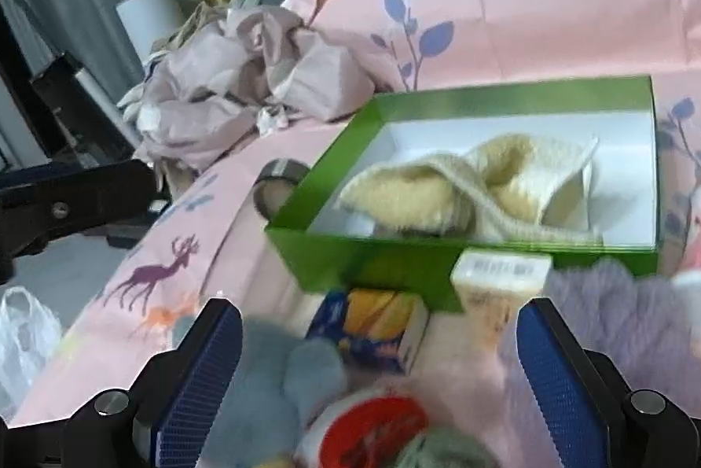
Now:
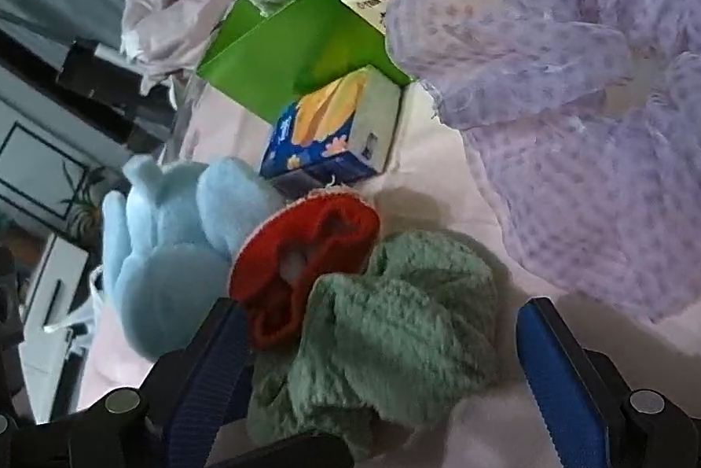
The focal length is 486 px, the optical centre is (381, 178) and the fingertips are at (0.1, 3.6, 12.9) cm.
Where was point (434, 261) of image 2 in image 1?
[461, 451]
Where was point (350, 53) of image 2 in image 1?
[403, 275]
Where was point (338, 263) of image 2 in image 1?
[398, 440]
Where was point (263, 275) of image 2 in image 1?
[352, 442]
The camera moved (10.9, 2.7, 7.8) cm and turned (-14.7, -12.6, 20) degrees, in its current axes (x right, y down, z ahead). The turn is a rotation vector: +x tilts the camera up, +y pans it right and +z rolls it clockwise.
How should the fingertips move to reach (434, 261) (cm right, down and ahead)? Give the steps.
Same point in image 1: (461, 451)
Lens distortion: too large to triangulate
Depth ≈ 14.7 cm
Right of the camera = (x - centre x) × depth / focal length = (434 - 381) × 14.7 / 486 = 1.6 cm
Down from the camera = (y - centre y) × depth / focal length = (261 - 178) × 14.7 / 486 = 2.5 cm
Offset = (right, down, depth) - fingertips = (1.6, 2.5, 14.7) - (0.1, 3.6, 12.9) = (1.5, -1.1, 1.8) cm
Is that point where the fingertips would close? no
